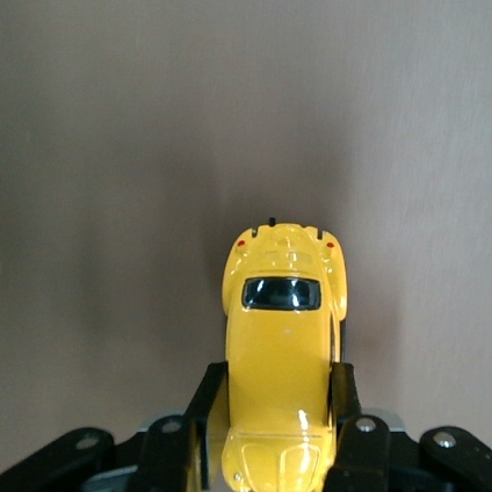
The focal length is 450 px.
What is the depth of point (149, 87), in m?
0.171
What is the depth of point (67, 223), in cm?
17.9
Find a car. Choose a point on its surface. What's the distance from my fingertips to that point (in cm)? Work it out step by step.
Where the fingertips would meet: at (279, 388), depth ≈ 16.4 cm
Car: at (284, 288), depth ≈ 14.9 cm
Forward = object depth - fingertip depth = 14.9 - 16.4 = -1.5 cm
Right of the fingertips ≈ 0.3 cm
Down from the fingertips ≈ -3.9 cm
Straight-line distance = √(forward² + right² + down²) = √((-1.5)² + 0.3² + (-3.9)²) = 4.2 cm
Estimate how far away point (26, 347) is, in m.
0.186
